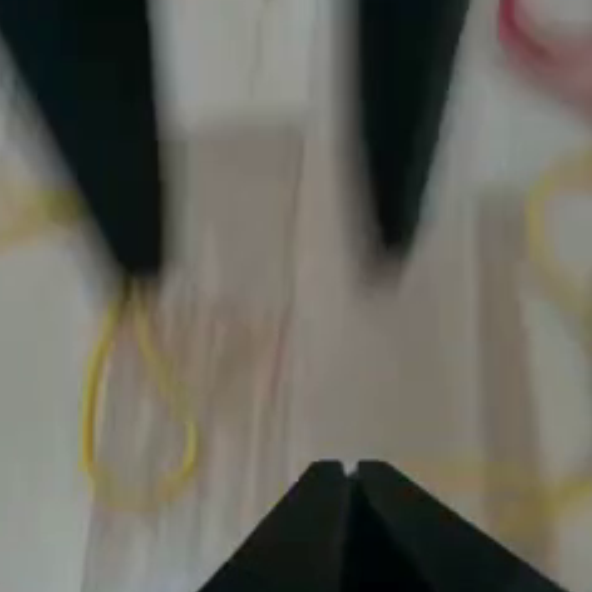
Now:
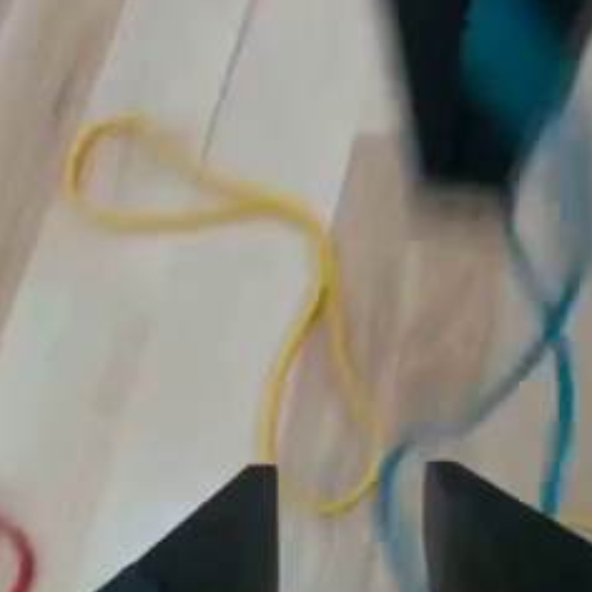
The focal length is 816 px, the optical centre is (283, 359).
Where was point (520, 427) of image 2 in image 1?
[325, 391]
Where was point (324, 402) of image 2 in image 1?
[137, 397]
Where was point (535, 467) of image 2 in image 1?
[342, 428]
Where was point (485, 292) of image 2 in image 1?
[280, 266]
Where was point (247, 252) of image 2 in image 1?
[49, 261]
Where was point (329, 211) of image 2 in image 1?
hidden
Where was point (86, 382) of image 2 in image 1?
out of view
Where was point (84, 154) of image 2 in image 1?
out of view
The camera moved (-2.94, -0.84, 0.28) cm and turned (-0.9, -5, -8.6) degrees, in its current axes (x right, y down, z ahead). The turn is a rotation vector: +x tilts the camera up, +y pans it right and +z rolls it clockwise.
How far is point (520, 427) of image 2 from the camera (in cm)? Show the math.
In image 1: (325, 391)
Lens distortion: small
Corrected for the turn = (325, 391) rotated by (0.9, 5, 8.6) degrees = (392, 390)
Disparity in x = 392 - 520 = -128 px
Pixels from centre = 392 - 283 = 109 px
Depth = (focal length * move right - pixels from centre * move ahead) / disparity = (816 * (-2.94) - 109 * 0.28) / (-128) = (-2399.04 - 30.52) / (-128) = -2429.56 / (-128) = 19.0 cm
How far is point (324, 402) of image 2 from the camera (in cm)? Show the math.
In image 1: (137, 397)
Lens distortion: small
Corrected for the turn = (137, 397) rotated by (0.9, 5, 8.6) degrees = (206, 367)
Disparity in x = 206 - 324 = -118 px
Pixels from centre = 206 - 283 = -77 px
Depth = (focal length * move right - pixels from centre * move ahead) / disparity = (816 * (-2.94) - (-77) * 0.28) / (-118) = (-2399.04 - (-21.56)) / (-118) = -2377.48 / (-118) = 20.1 cm
